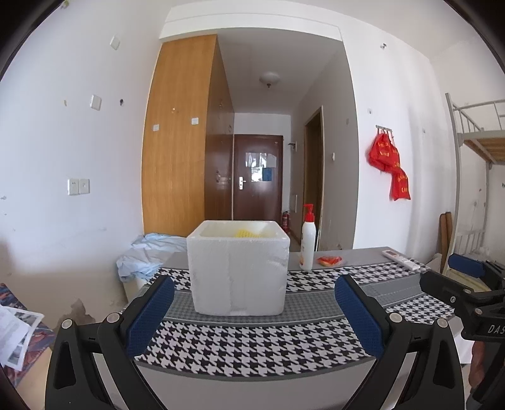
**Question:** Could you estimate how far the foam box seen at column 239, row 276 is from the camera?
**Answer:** The depth is 32.6 cm.

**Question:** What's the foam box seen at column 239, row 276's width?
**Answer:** Best guess: 17.1 cm.

